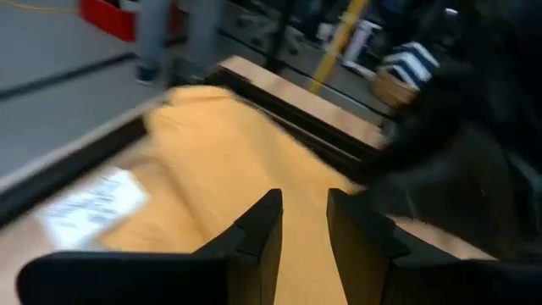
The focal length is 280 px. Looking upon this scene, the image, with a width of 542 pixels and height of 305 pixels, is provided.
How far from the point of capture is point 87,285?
36 mm

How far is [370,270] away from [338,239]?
24 millimetres

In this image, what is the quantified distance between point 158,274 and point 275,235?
0.046m

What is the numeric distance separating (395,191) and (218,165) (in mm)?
127

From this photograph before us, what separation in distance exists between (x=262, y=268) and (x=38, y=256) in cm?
23.0

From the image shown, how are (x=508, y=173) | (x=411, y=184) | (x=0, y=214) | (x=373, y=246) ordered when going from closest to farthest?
(x=373, y=246), (x=508, y=173), (x=411, y=184), (x=0, y=214)

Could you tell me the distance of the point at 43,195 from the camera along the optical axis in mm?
231

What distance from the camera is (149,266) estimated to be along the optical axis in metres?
0.035

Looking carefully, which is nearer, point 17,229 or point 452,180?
point 452,180

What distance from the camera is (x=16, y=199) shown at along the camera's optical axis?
0.217 metres

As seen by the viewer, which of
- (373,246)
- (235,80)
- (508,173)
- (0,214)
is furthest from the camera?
(235,80)

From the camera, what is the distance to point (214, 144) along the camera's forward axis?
0.221m

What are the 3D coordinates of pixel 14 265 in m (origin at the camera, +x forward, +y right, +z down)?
(0.194, -0.185, 0.079)

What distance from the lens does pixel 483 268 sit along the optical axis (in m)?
0.035

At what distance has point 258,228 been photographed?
71 millimetres

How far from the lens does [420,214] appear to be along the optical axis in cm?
15.1

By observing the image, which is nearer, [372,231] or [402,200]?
[372,231]

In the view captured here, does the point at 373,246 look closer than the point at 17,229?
Yes

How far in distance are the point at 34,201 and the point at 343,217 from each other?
26.3 cm

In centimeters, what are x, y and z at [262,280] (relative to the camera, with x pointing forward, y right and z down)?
(6.1, -0.3, 2.8)

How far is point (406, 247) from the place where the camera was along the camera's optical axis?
0.061 m

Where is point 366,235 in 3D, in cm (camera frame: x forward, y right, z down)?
(6.9, 2.4, 2.0)

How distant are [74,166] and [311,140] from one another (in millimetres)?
300
